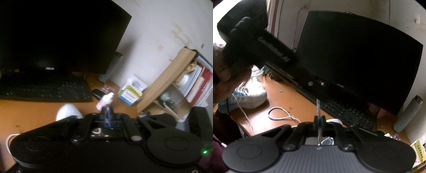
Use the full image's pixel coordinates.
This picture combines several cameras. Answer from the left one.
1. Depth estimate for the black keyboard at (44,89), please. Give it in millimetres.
337 millimetres.
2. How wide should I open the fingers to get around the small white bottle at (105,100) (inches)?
1.8 inches.
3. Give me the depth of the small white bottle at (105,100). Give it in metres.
0.426 metres.
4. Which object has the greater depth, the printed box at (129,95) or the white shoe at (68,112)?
The printed box.
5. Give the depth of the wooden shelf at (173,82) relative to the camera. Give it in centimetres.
47.2 centimetres.
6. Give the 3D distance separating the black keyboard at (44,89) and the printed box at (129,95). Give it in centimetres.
45.6 centimetres.
